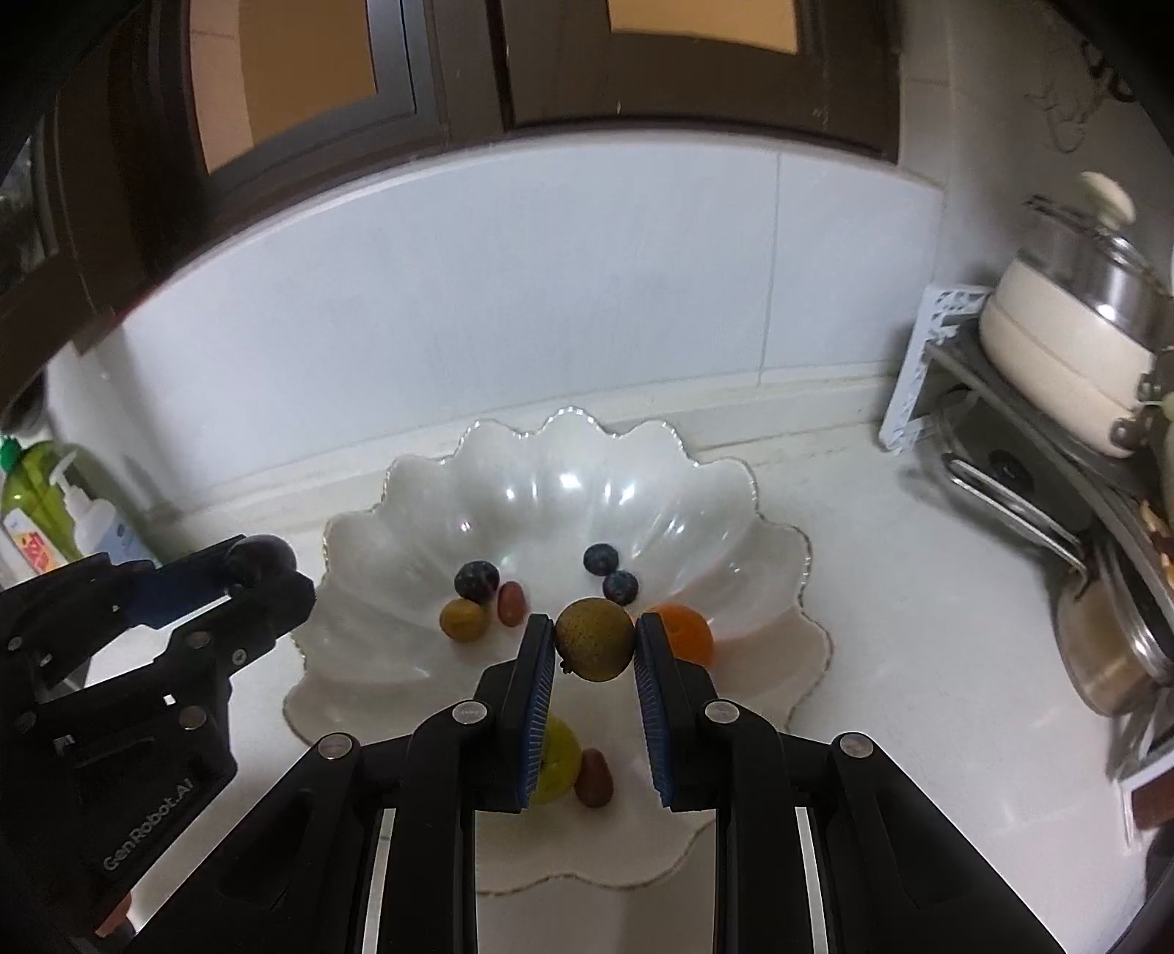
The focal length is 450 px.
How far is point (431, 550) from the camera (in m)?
0.293
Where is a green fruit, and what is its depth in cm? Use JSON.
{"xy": [555, 759], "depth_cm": 17.6}
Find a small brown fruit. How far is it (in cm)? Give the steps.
Pixel: (461, 617)
Edges: (439, 613), (487, 629)
Apparent span = √((487 - 439)² + (629 - 613)²) = 51 px
Real span ≈ 3.0 cm
Depth = focal length · real span / apparent span = 450 · 3.0 / 51 = 26.5 cm
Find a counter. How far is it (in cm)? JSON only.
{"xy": [916, 586], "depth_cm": 26.4}
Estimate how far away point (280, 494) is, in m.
0.324
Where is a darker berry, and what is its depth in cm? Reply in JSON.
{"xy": [477, 578], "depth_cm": 26.7}
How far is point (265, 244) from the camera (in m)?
0.197
